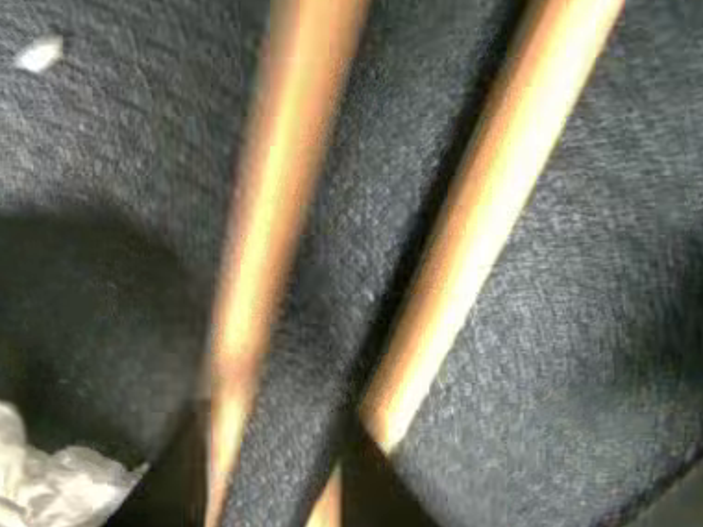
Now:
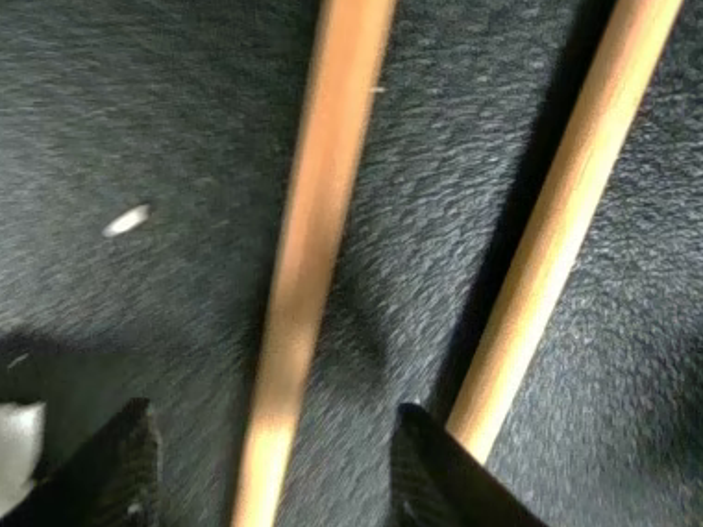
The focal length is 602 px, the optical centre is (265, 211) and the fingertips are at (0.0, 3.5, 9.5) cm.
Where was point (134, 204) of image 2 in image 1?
[46, 34]
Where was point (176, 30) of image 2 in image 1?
out of view
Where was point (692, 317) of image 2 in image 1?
[694, 213]
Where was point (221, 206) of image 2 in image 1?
[151, 44]
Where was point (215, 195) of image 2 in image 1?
[144, 29]
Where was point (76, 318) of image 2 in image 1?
out of view
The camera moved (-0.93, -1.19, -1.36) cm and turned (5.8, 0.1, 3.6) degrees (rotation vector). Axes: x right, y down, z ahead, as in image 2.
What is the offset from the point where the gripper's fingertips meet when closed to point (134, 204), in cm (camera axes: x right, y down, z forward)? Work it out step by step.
Match in image 1: (46, 34)
Lens distortion: small
With the camera's turn undone = (46, 34) rotated by (-5.8, -0.1, -3.6) degrees = (41, 112)
Shift in x = 41 - 134 = -93 px
Pixels from centre = 41 - 265 = -224 px
Depth = (focal length · move right - pixels from centre · move ahead) / shift = (602 · (-0.93) - (-224) · (-1.36)) / (-93) = (-559.86 - 304.64) / (-93) = -864.5 / (-93) = 9.3 cm
Right of the camera = (x - centre x) · depth / focal length = (134 - 265) · 9.3 / 602 = -2.0 cm
Down from the camera = (y - centre y) · depth / focal length = (204 - 211) · 9.3 / 602 = -0.1 cm
Offset = (right, down, depth) - fingertips = (-2.0, -0.1, 9.3) - (0.0, 3.5, 9.5) = (-2.0, -3.6, -0.2) cm
If I closed now, would that point be between the fingertips? no
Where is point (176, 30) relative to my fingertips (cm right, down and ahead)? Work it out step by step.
Match in image 1: out of view, so can't triangulate
Depth by eye ≈ 8.3 cm
Right of the camera = (x - centre x) · depth / focal length = (176 - 265) · 8.3 / 602 = -1.2 cm
Down from the camera = (y - centre y) · depth / focal length = (30 - 211) · 8.3 / 602 = -2.5 cm
Offset = (right, down, depth) - fingertips = (-1.2, -2.5, 8.3) - (0.0, 3.5, 9.5) = (-1.2, -6.0, -1.2) cm
If I closed now, would that point be between the fingertips? no
